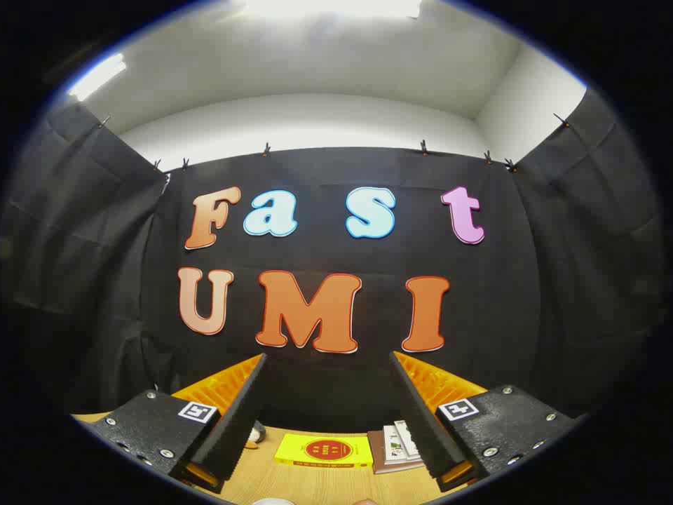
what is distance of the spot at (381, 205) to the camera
89 centimeters

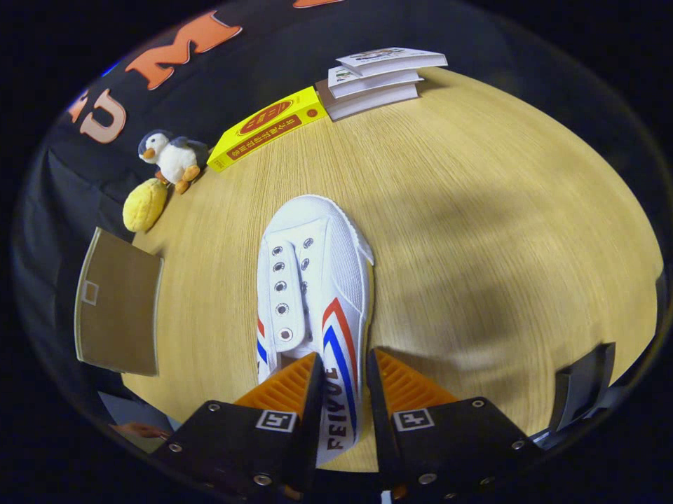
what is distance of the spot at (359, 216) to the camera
22 centimeters

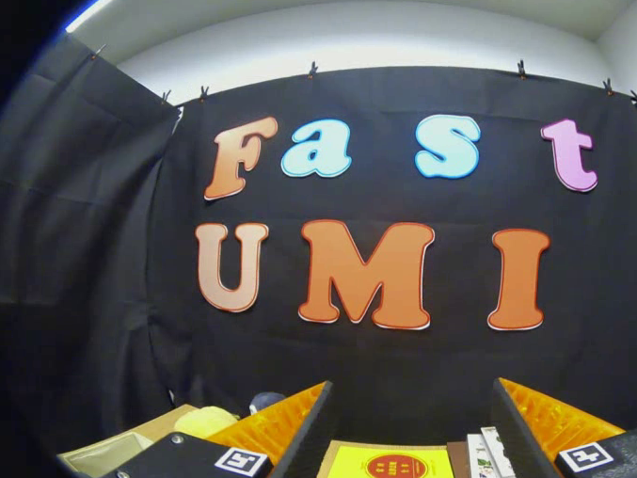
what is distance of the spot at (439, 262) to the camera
75 centimeters

